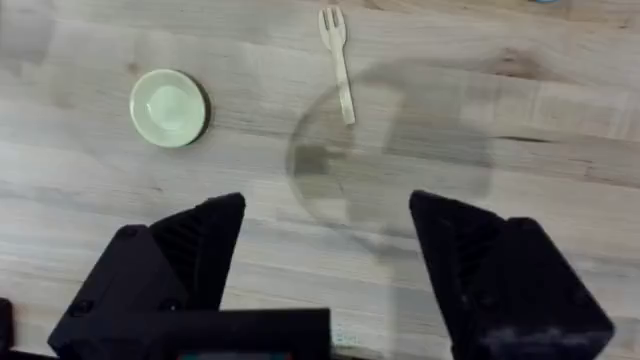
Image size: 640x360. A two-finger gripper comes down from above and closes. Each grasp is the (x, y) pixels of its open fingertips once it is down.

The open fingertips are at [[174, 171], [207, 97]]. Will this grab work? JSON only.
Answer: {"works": false, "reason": "finger_hits_object"}

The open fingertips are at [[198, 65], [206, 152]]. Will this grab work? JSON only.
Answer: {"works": false, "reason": "slips"}

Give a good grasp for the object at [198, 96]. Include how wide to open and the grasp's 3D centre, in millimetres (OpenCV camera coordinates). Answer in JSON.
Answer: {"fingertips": [[166, 64], [178, 151]], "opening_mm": 90, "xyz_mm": [-159, -69, 384]}

